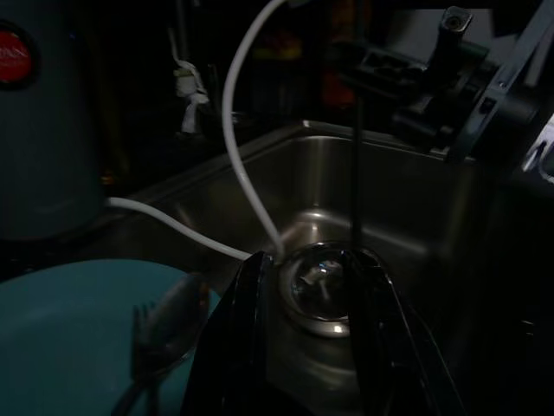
Operator: If I'm looking through this camera, how far away is the spot at pixel column 30, row 207? Report lengths in cm. A rough figure will do.
Robot: Approximately 31 cm
Operator: For this image, determine the depth of the spot at pixel column 313, row 334. Report lengths in cm. A rough figure will do.
Robot: Approximately 51 cm
Operator: distance from camera to the spot at pixel column 377, row 147? Report lengths in cm. A rough figure will do.
Robot: Approximately 64 cm
Operator: Can you tell how far the spot at pixel column 28, row 226 is from the camera? Report lengths in cm. A rough figure will do.
Robot: Approximately 31 cm
Operator: If I'm looking through this camera, how far away is the spot at pixel column 311, row 276? Report lengths in cm. A rough figure will do.
Robot: Approximately 57 cm
Operator: What's the camera's distance to the spot at pixel column 194, row 291? Report lengths in cm. A rough figure will do.
Robot: Approximately 25 cm
